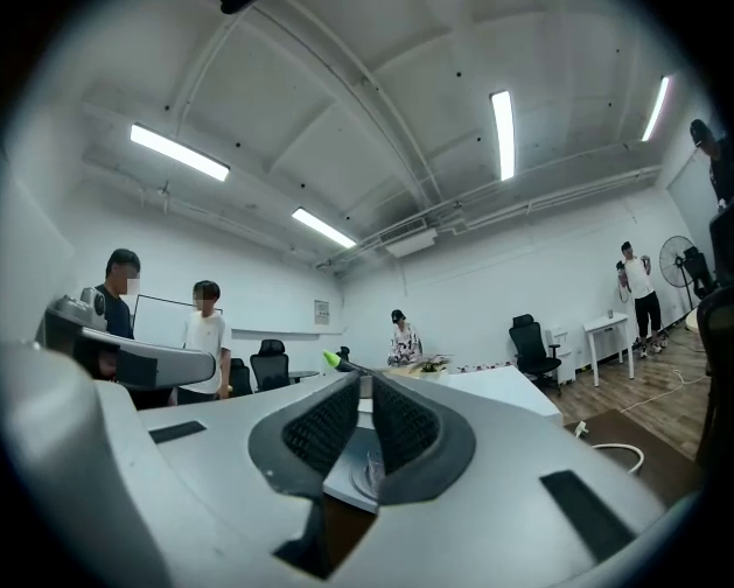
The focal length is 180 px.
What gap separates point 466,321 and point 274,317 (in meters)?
3.636

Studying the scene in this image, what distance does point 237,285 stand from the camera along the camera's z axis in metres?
2.732

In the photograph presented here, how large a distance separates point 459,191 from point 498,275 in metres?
1.817

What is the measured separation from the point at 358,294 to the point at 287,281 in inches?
71.13

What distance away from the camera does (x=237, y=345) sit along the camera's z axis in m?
2.553

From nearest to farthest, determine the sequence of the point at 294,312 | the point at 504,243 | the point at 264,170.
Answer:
the point at 264,170 < the point at 504,243 < the point at 294,312

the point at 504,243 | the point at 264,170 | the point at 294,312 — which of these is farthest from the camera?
the point at 294,312

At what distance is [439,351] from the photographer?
319.4 cm

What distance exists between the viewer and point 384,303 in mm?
4108

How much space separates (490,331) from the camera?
271.3 centimetres

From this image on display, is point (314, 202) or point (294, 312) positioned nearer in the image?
point (314, 202)

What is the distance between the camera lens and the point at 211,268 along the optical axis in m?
2.387

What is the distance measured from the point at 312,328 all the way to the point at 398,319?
203.7 cm

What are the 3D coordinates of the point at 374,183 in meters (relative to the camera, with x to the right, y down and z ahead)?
(0.121, -1.856, 2.667)

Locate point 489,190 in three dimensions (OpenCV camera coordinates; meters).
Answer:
(2.383, -1.982, 2.710)

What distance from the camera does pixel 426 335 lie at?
3407 millimetres

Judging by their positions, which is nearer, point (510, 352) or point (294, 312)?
point (510, 352)

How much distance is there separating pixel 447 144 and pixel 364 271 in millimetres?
3323

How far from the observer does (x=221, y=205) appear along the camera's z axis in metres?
2.228

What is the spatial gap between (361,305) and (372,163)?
3145 mm

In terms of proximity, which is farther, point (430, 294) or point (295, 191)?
point (430, 294)

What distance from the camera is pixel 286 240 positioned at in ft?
10.634

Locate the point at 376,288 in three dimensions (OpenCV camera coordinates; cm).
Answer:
(22.9, -12.9, 431.0)
